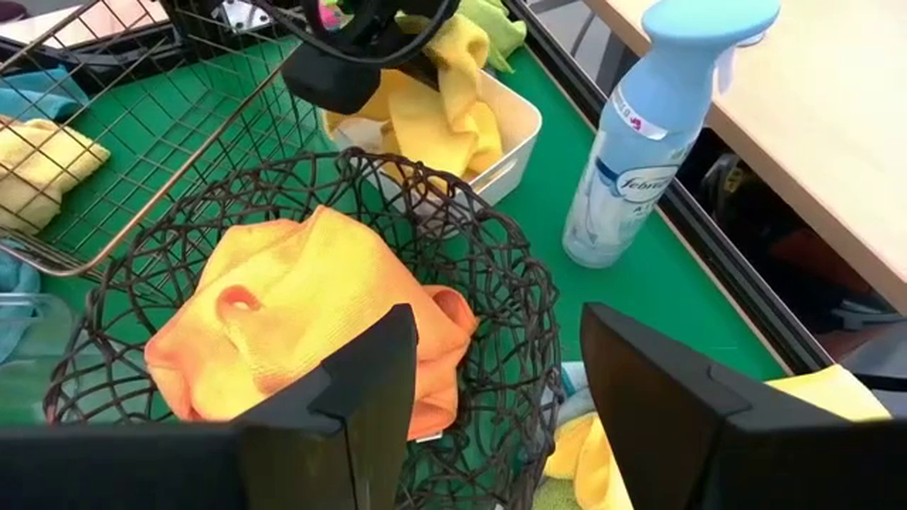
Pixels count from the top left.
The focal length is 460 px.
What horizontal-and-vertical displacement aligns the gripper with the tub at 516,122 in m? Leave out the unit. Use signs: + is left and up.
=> -0.049, +0.021
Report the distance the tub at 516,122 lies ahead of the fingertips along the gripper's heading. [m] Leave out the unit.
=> 0.349
